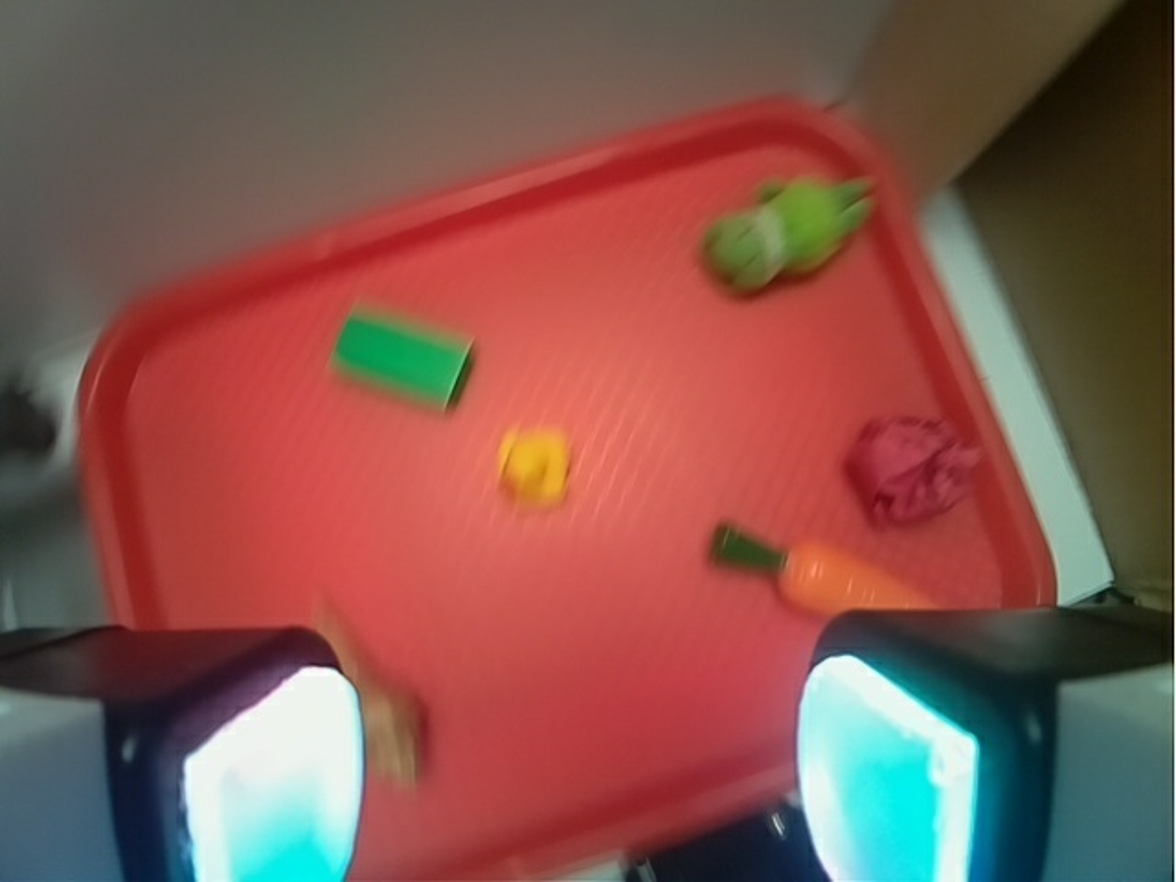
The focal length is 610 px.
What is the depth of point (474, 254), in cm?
30.6
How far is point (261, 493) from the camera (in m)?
0.292
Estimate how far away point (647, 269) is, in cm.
30.0
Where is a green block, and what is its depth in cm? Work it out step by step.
Pixel: (414, 359)
Opposite edges: (393, 388), (412, 324)
Size in pixels = √((412 − 393)² + (388 − 324)²) = 67 px
Actual size ≈ 3.2 cm
Depth = focal length × actual size ÷ size in pixels = 610 × 3.2 ÷ 67 = 29.1 cm
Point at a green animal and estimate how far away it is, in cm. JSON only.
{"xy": [802, 219], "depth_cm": 27.2}
